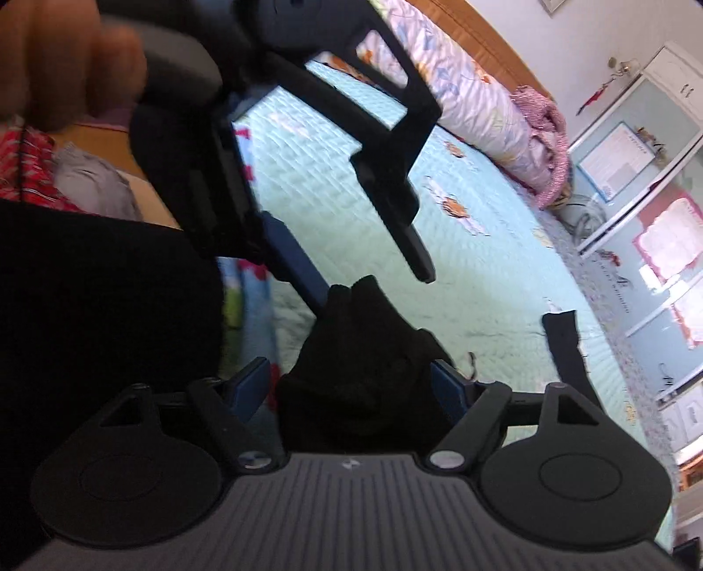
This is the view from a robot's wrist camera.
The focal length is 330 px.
Distance of the spot at pixel (268, 328) relative to the spot at pixel (252, 133)? (in inches) Tell me briefly.
Answer: The distance is about 8.7 inches.
Looking at this photo, what's the depth of the spot at pixel (339, 252)? (in inches) Tell me briefly.
Answer: 10.5 inches or so.
Between the spot at pixel (339, 252) and the spot at pixel (525, 74), how far is it? (in inches) Tell me briefly.
Answer: That's roughly 69.5 inches.
Is the spot at pixel (293, 183) less than 8.8 inches out from the lens? Write 1 for yes and 0 for no.
Answer: 0
Taking 30 inches as the threshold, is the spot at pixel (525, 74) beyond it from the camera? Write 1 for yes and 0 for no.
Answer: 1
camera to the spot at pixel (268, 328) distance pls
(in inches) Tell me briefly.
Answer: It's 7.5 inches away.
